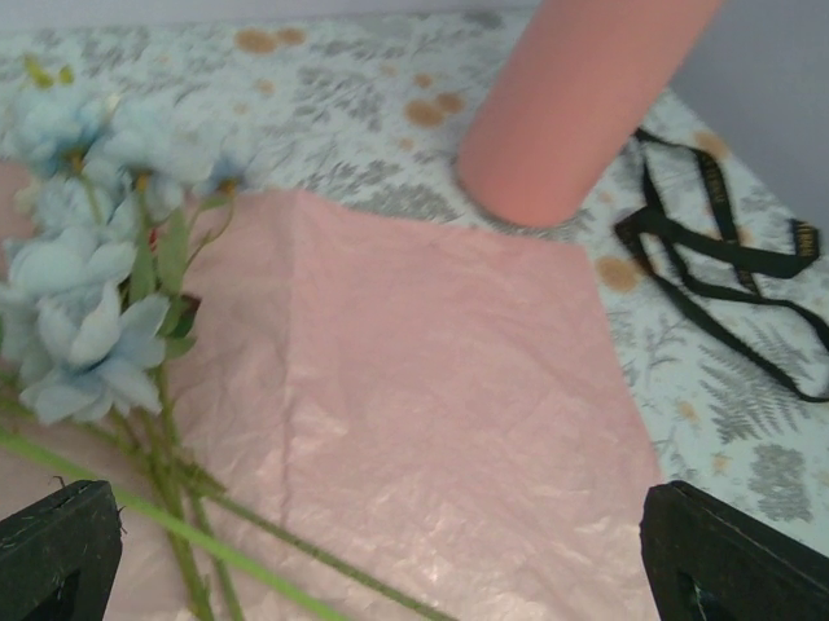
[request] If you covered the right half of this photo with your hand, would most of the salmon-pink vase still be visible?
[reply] No
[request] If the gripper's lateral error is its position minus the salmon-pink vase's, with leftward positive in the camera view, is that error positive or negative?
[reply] Positive
